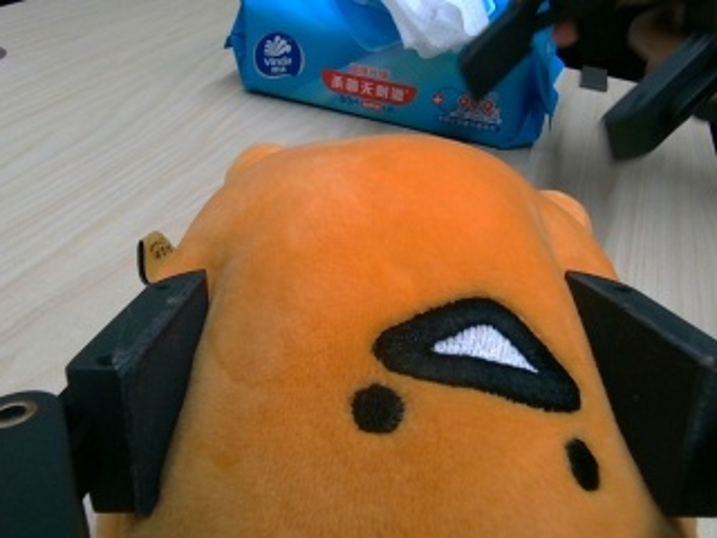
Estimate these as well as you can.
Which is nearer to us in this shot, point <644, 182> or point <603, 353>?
I'd say point <603, 353>.
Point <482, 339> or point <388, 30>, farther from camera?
Farther: point <388, 30>
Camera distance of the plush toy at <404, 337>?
About 0.075 metres from the camera.
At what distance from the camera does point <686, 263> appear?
The depth is 0.243 metres.
